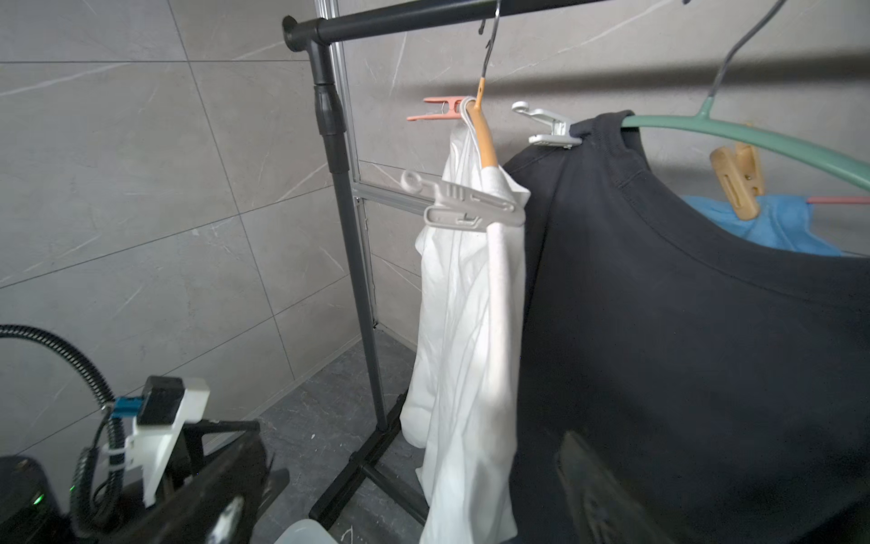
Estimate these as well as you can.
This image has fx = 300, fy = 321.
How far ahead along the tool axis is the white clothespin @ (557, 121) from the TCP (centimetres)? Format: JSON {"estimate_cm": 23.0}
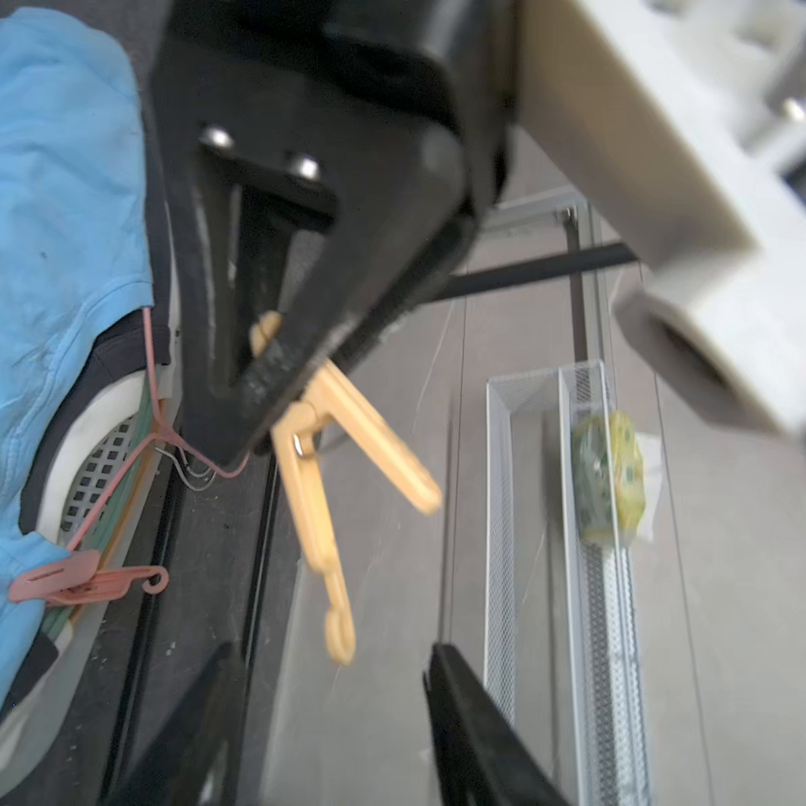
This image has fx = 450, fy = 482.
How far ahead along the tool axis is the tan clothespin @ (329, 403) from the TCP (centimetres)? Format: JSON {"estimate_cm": 3.0}
